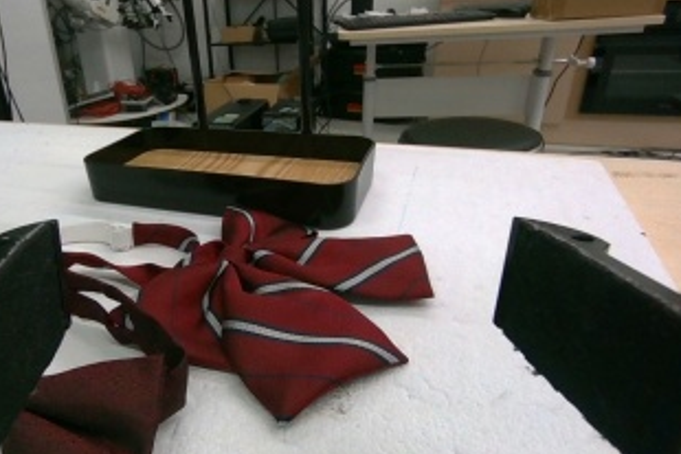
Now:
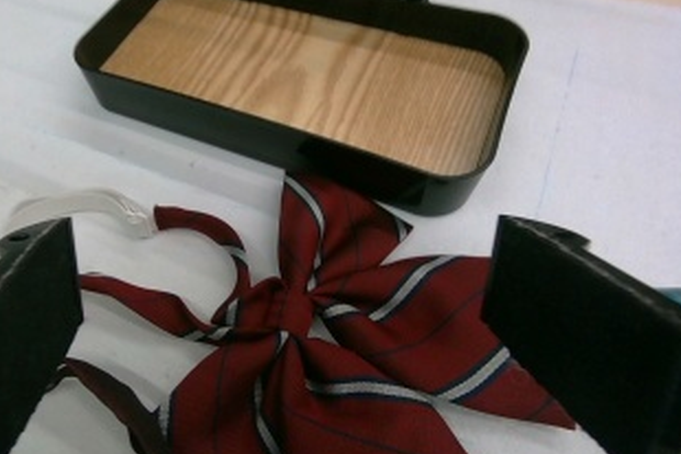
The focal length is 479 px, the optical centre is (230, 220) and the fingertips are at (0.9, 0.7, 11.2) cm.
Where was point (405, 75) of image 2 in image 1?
[307, 171]
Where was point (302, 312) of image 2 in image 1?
[239, 257]
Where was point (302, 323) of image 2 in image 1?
[239, 260]
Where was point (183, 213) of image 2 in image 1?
[154, 227]
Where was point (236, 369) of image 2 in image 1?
[189, 278]
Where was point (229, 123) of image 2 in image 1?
[192, 186]
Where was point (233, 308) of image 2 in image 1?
[189, 257]
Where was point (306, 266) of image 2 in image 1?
[242, 238]
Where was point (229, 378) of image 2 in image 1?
[184, 283]
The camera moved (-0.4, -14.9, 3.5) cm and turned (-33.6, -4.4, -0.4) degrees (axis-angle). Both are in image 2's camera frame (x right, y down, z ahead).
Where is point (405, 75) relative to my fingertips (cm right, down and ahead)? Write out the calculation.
Same point in image 1: (307, 171)
Lens distortion: small
With the camera's turn undone = (307, 171) rotated by (33.6, 4.4, 0.4) degrees = (376, -178)
Disparity in y = -178 − 75 = -253 px
Pixels from centre = -178 − 220 = -398 px
Depth = (focal length × move down − pixels from centre × move ahead) ÷ disparity = (479 × (-14.9) − (-398) × 3.5) ÷ (-253) = (-7137.1 − (-1393)) ÷ (-253) = -5744.1 ÷ (-253) = 22.7 cm
Right of the camera = (x − centre x) × depth ÷ focal length = (405 − 230) × 22.7 ÷ 479 = 8.3 cm
Down from the camera = (y − centre y) × depth ÷ focal length = (75 − 220) × 22.7 ÷ 479 = -6.9 cm
From the fingertips = (right, down, depth) − fingertips = (8.3, -6.9, 22.7) − (0.9, 0.7, 11.2) = (7.4, -7.6, 11.5) cm
Between the fingers? no
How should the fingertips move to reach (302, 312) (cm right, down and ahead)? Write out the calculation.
Same point in image 1: (239, 257)
Lens distortion: small
With the camera's turn undone = (239, 257) rotated by (33.6, 4.4, 0.4) degrees = (282, -48)
Disparity in y = -48 − 312 = -360 px
Pixels from centre = -48 − 220 = -268 px
Depth = (focal length × move down − pixels from centre × move ahead) ÷ disparity = (479 × (-14.9) − (-268) × 3.5) ÷ (-360) = (-7137.1 − (-938)) ÷ (-360) = -6199.1 ÷ (-360) = 17.2 cm
Right of the camera = (x − centre x) × depth ÷ focal length = (302 − 230) × 17.2 ÷ 479 = 2.6 cm
Down from the camera = (y − centre y) × depth ÷ focal length = (312 − 220) × 17.2 ÷ 479 = 3.3 cm
From the fingertips = (right, down, depth) − fingertips = (2.6, 3.3, 17.2) − (0.9, 0.7, 11.2) = (1.7, 2.6, 6.0) cm
Between the fingers? no
